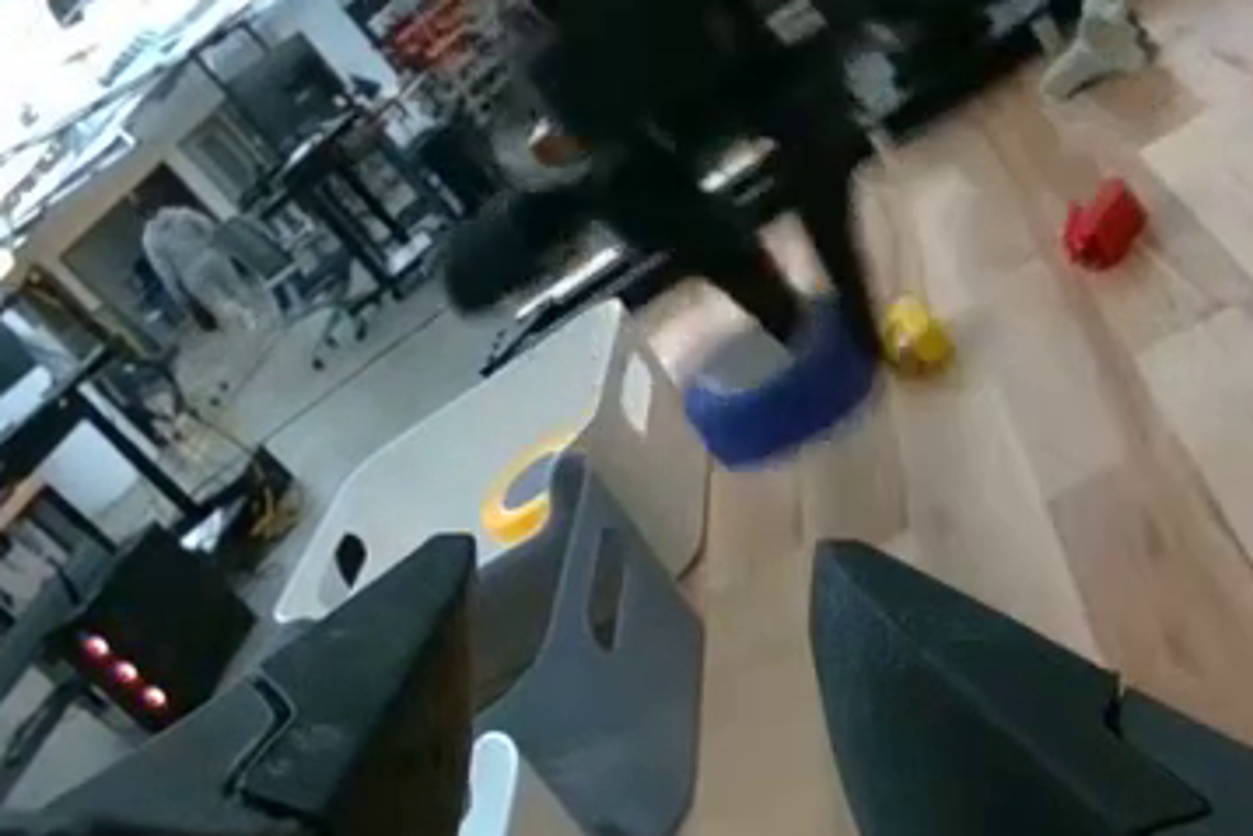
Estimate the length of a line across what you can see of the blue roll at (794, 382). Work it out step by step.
Physical size ≈ 5.1 cm
Opposite edges: (700, 438), (857, 347)
Size in pixels = sqrt((857 - 700)^2 + (438 - 347)^2) = 181 px
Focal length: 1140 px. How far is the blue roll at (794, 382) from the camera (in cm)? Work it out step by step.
Depth = focal length * physical size / size in pixels = 1140 * 5.1 / 181 = 32.1 cm
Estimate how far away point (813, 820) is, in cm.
32.8
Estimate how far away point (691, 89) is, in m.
0.305
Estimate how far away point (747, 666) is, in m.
0.404
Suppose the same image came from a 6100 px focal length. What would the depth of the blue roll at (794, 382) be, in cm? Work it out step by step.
Depth = focal length * physical size / size in pixels = 6100 * 5.1 / 181 = 171.9 cm
